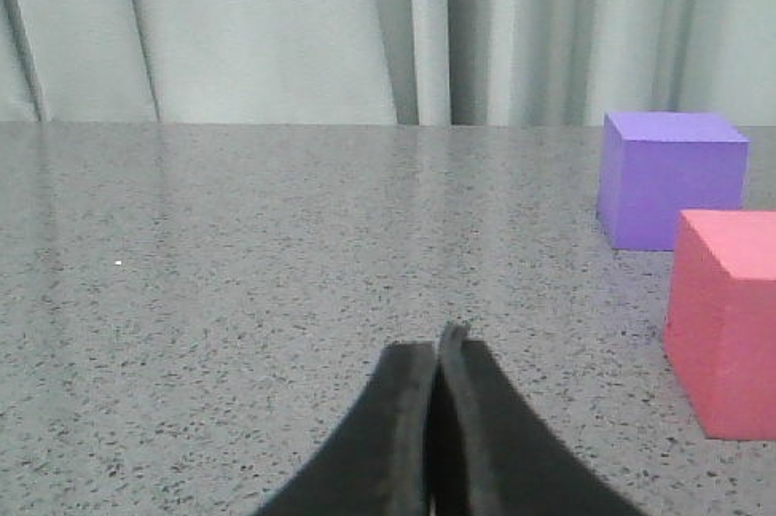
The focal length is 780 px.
Question: If the robot kept only the right half of the image, would the purple cube @ 666,161 still be visible?
Answer: yes

Question: Sliding the purple cube @ 666,161 straight sideways out of the frame, which way is the shorter trip, left or right?
Answer: right

